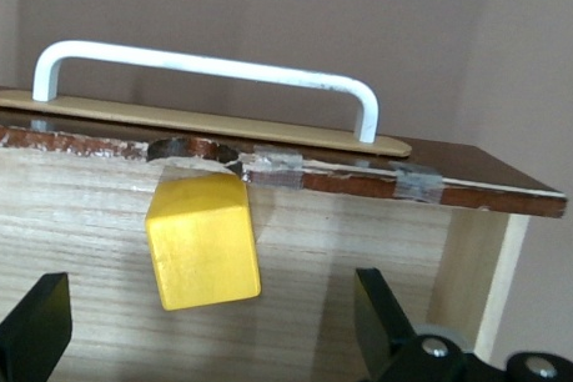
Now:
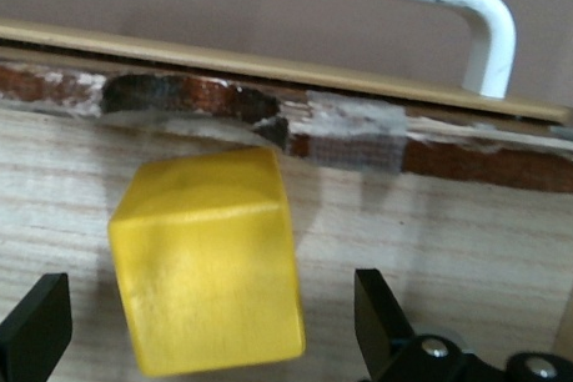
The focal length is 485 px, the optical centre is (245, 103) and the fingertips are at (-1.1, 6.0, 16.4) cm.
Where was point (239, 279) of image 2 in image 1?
[220, 251]
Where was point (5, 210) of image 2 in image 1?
[70, 215]
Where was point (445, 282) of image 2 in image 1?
[357, 256]
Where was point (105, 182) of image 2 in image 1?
[135, 195]
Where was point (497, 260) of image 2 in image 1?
[391, 241]
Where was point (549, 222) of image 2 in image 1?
[423, 216]
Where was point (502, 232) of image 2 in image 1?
[392, 223]
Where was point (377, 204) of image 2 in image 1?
[311, 206]
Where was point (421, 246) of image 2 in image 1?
[340, 233]
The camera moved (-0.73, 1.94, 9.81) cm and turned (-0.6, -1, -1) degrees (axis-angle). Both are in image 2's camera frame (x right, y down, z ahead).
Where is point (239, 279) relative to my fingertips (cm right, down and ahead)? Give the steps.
In image 1: (220, 251)
Lens distortion: small
Without the rotation = (220, 251) rotated by (0.6, 1, 1) degrees = (226, 245)
Parallax in y = 245 − 279 = -34 px
Pixels from centre = 245 − 103 = 142 px
Depth = (focal length × move down − pixels from centre × move ahead) / parallax = (485 × 1.94 − 142 × 9.81) / (-34) = (940.9 − 1393.02) / (-34) = -452.12 / (-34) = 13.3 cm
Right of the camera = (x − centre x) × depth / focal length = (239 − 245) × 13.3 / 485 = -0.2 cm
Down from the camera = (y − centre y) × depth / focal length = (279 − 103) × 13.3 / 485 = 4.8 cm
From the fingertips = (right, down, depth) − fingertips = (-0.2, 4.8, 13.3) − (-1.1, 6.0, 16.4) = (0.9, -1.2, -3.1) cm
Between the fingers? maybe
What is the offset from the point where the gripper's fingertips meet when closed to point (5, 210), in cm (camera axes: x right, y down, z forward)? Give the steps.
In image 1: (70, 215)
Lens distortion: small
Without the rotation = (70, 215) rotated by (0.6, 1, 1) degrees = (78, 206)
Parallax in x = 78 − 5 = 73 px
Pixels from centre = 78 − 245 = -167 px
Depth = (focal length × move right − pixels from centre × move ahead) / parallax = (485 × (-0.73) − (-167) × 9.81) / 73 = (-354.05 − (-1638.27)) / 73 = 1284.22 / 73 = 17.6 cm
Right of the camera = (x − centre x) × depth / focal length = (5 − 245) × 17.6 / 485 = -8.7 cm
Down from the camera = (y − centre y) × depth / focal length = (210 − 103) × 17.6 / 485 = 3.9 cm
From the fingertips = (right, down, depth) − fingertips = (-8.7, 3.9, 17.6) − (-1.1, 6.0, 16.4) = (-7.6, -2.1, 1.2) cm
Between the fingers? no
